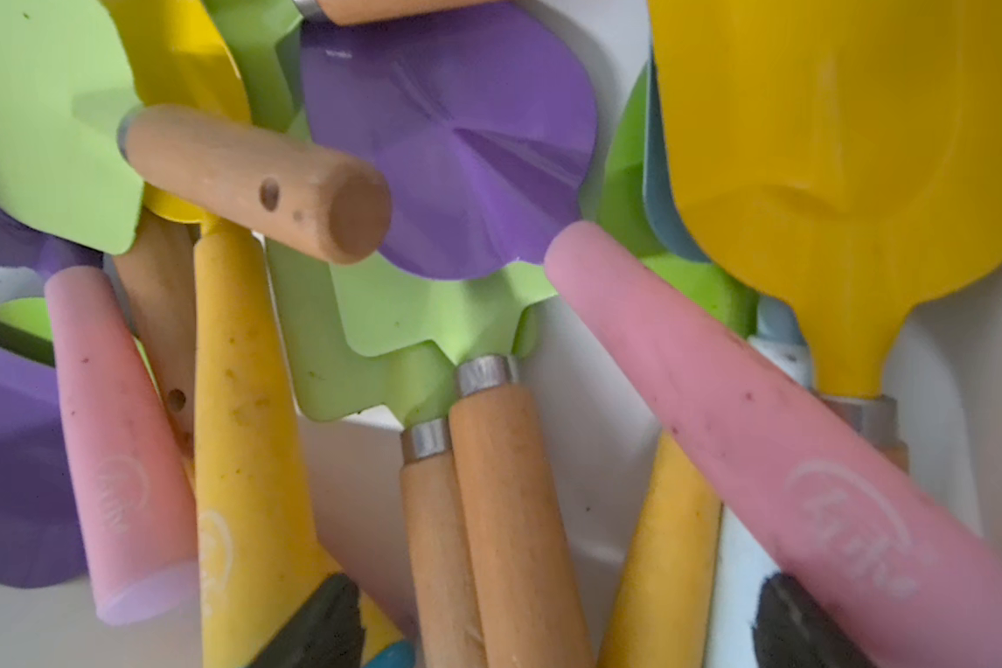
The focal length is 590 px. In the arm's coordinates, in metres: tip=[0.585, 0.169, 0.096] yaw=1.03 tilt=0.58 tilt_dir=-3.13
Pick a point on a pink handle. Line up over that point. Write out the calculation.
Pink handle: pixel (804, 462)
Where the gripper would land: (637, 499)
Offset right in the picture ≈ 0.035 m
Offset up in the picture ≈ 0.022 m
Picture right, in the arm's axes = (cos(yaw), sin(yaw)) = (cos(1.03), sin(1.03)) = (0.515, 0.857)
Picture up, in the arm's axes = (-sin(yaw), cos(yaw)) = (-0.857, 0.515)
Move = offset right × picture right + offset up × picture up = 0.035 × (0.515, 0.857) + 0.022 × (-0.857, 0.515) = (-0.001, 0.041) m
Target = tip + move = (0.585, 0.169) + (-0.001, 0.041) = (0.584, 0.210) m
Length of the move = √((-0.001)² + 0.041²) = 0.041 m
Lined up already (within 0.02 m)? 0.041 ≥ 0.02, so no
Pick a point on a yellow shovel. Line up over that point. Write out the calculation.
Yellow shovel: pixel (859, 53)
Where the gripper would land: (637, 499)
Offset right in the picture ≈ 0.045 m
Offset up in the picture ≈ 0.085 m
Picture right, in the arm's axes = (cos(yaw), sin(yaw)) = (cos(1.03), sin(1.03)) = (0.515, 0.857)
Picture up, in the arm's axes = (-sin(yaw), cos(yaw)) = (-0.857, 0.515)
Move = offset right × picture right + offset up × picture up = 0.045 × (0.515, 0.857) + 0.085 × (-0.857, 0.515) = (-0.050, 0.082) m
Target = tip + move = (0.585, 0.169) + (-0.050, 0.082) = (0.535, 0.251) m
Length of the move = √((-0.050)² + 0.082²) = 0.096 m
Lined up already (within 0.02 m)? 0.096 ≥ 0.02, so no
